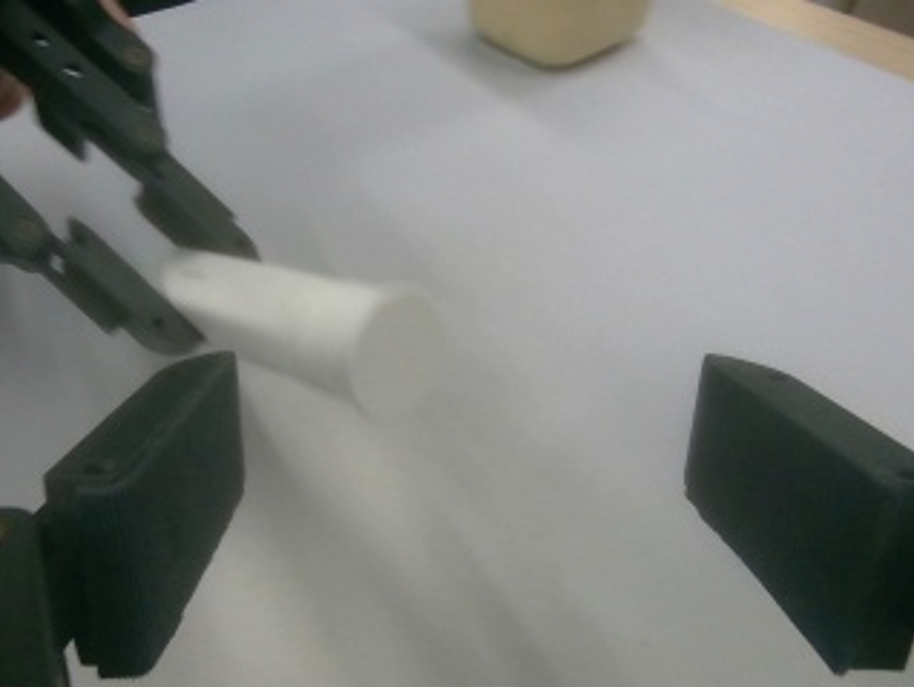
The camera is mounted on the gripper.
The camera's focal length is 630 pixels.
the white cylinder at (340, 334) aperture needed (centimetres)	2.3
